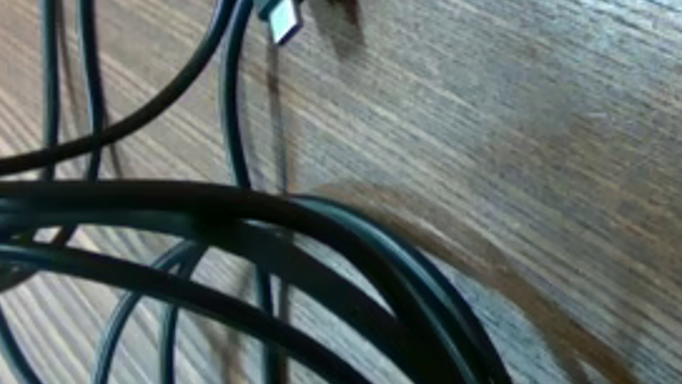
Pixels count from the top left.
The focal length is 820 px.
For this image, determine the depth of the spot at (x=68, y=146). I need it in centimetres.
20.9 cm.
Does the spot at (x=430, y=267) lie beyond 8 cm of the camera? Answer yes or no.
Yes.
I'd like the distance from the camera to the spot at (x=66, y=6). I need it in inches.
9.7 in.
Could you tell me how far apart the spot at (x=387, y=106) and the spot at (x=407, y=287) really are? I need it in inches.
1.5 in.
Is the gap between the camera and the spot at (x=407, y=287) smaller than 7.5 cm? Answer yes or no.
No.
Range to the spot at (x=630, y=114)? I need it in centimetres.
11.2 cm.
